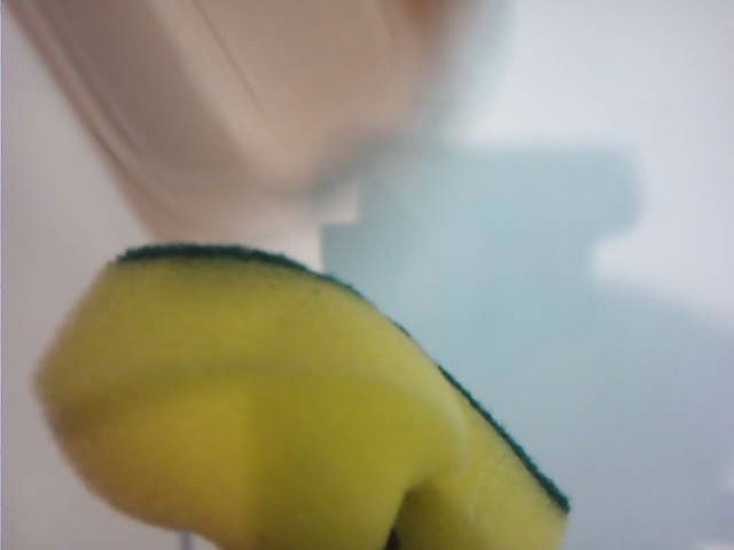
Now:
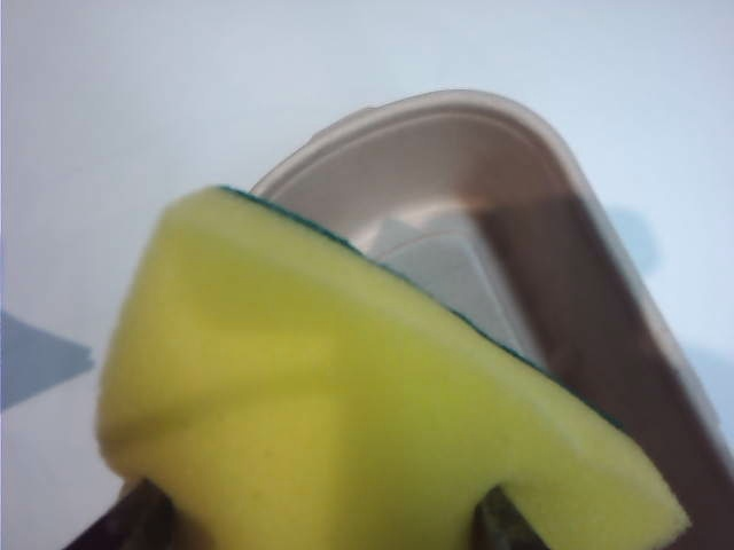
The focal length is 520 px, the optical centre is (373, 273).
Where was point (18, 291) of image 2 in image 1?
out of view
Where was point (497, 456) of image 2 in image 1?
moved
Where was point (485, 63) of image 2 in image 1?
out of view
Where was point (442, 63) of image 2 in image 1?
out of view
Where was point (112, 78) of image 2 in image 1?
out of view
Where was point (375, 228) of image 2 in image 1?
out of view
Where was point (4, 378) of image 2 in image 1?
out of view
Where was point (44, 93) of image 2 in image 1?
out of view
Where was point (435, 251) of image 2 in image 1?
out of view
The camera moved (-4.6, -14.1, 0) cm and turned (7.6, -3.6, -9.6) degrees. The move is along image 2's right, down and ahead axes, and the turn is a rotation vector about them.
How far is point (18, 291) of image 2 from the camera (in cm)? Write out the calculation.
Same point in image 1: out of view, so can't triangulate
Estimated depth ≈ 24.9 cm
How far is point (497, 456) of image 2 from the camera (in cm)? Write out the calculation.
Same point in image 1: it moved, so can't triangulate
Estimated depth ≈ 8.8 cm
